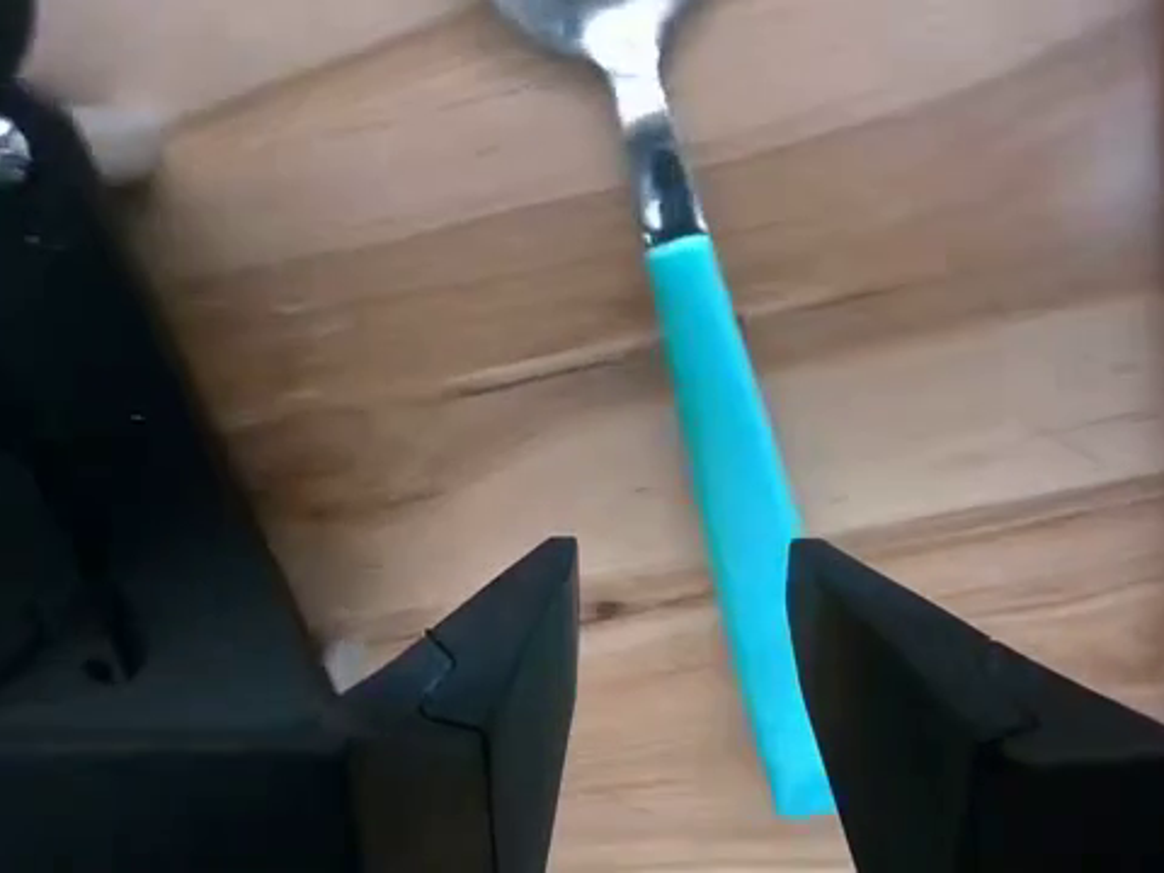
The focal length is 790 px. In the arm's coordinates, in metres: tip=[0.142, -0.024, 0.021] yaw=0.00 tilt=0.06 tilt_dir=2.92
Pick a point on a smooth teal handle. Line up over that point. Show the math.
Smooth teal handle: at (743, 493)
Where the gripper would land: (689, 483)
Error right in the image ≈ 0.010 m
Error up in the image ≈ -0.001 m
Image right, in the arm's axes = (cos(yaw), sin(yaw)) = (cos(0.00), sin(0.00)) = (1.000, 0.000)
Image up, in the arm's axes = (-sin(yaw), cos(yaw)) = (0.000, 1.000)
Move = error right * image right + error up * image up = 0.010 * (1.000, 0.000) + (-0.001) * (0.000, 1.000) = (0.010, -0.001) m
Goal = tip + move = (0.142, -0.024) + (0.010, -0.001) = (0.152, -0.025) m
Distance to move = sqrt(0.010^2 + (-0.001)^2) = 0.010 m
Lined up already (within 0.02 m)? 0.010 < 0.02, so yes
